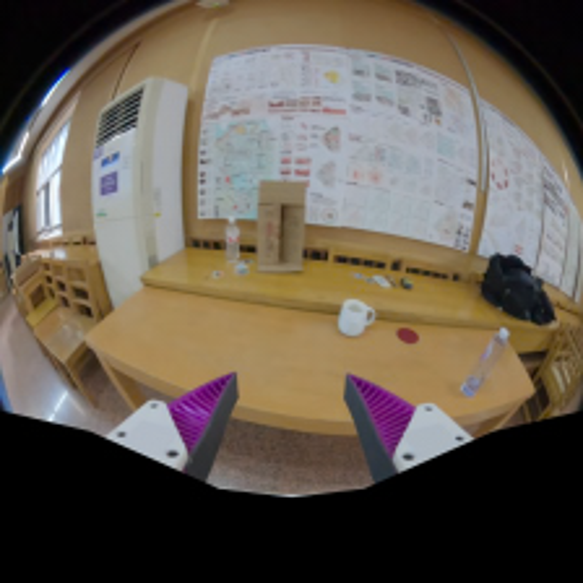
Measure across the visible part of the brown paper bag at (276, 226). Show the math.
True size ≈ 20.8 cm
Endpoints: (258, 226), (303, 226)
Apparent size = 303 − 258 = 45 px
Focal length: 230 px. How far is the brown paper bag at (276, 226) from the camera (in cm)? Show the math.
Distance = focal length × true size / apparent size = 230 × 20.8 / 45 = 106.3 cm
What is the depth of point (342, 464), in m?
0.891
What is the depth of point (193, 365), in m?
0.564
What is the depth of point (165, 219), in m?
1.068
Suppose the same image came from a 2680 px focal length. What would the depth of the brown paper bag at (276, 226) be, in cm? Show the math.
Distance = focal length × true size / apparent size = 2680 × 20.8 / 45 = 1238.8 cm
